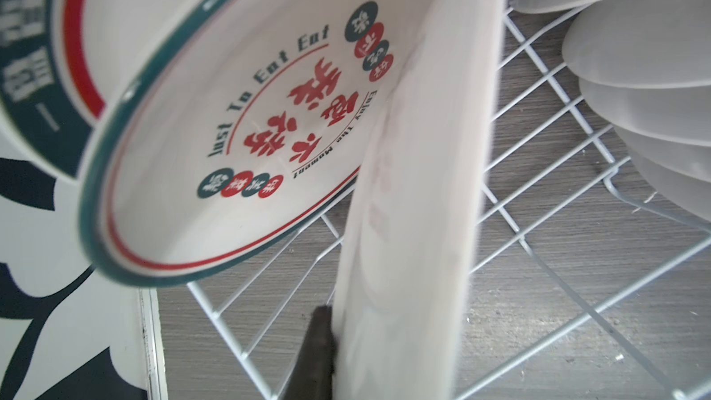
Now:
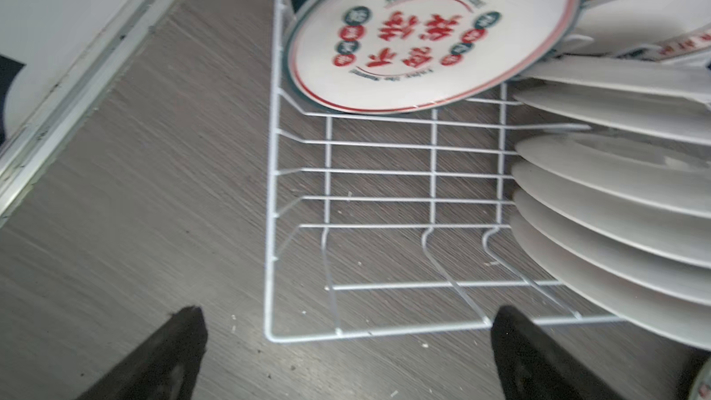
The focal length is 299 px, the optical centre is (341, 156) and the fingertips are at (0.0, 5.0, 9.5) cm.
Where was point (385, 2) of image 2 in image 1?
[221, 153]
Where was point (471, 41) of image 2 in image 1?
[376, 43]
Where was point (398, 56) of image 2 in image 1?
[319, 131]
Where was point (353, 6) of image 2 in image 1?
[196, 188]
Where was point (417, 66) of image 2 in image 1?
[353, 108]
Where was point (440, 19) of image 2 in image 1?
[306, 84]
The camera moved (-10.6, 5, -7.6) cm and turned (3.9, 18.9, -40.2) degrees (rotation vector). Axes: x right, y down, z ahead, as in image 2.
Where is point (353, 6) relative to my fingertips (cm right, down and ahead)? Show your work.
Match in image 1: (196, 188)
Lens distortion: small
Corrected for the turn = (196, 188) rotated by (-3.9, -18.9, 40.2) degrees = (65, 51)
Parallax in x = 65 - 353 = -288 px
Pixels from centre = 65 - 341 = -276 px
Depth = (focal length · move right - pixels from centre · move ahead) / parallax = (299 · (-10.6) - (-276) · (-7.6)) / (-288) = (-3169.4 - 2097.6) / (-288) = -5267 / (-288) = 18.3 cm
Right of the camera ≈ 0.7 cm
Down from the camera ≈ -8.6 cm
From the fingertips = (right, down, depth) - fingertips = (0.7, -8.6, 18.3) - (0.0, 5.0, 9.5) = (0.7, -13.6, 8.8) cm
Is that point where the fingertips would close? no
